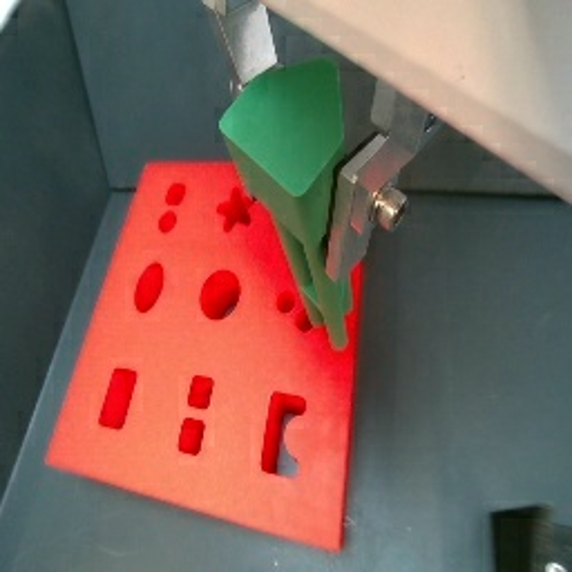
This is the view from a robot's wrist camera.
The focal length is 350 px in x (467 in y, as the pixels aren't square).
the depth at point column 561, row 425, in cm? 25.2 centimeters
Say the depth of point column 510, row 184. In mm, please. 315 millimeters
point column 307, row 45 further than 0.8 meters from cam No
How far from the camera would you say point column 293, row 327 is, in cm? 26.9 centimeters
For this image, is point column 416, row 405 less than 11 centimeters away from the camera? No
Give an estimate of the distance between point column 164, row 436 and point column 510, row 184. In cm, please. 33.8 centimeters
